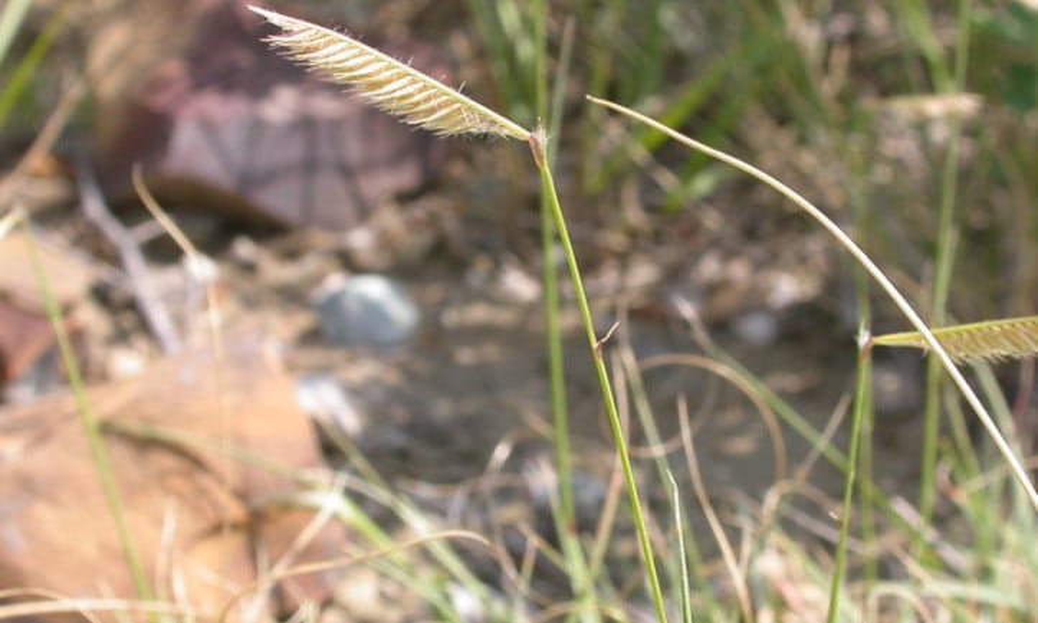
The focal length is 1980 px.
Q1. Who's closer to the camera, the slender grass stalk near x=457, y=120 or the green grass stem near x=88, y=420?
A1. The slender grass stalk.

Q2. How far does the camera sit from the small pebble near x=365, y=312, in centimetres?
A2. About 46 centimetres.

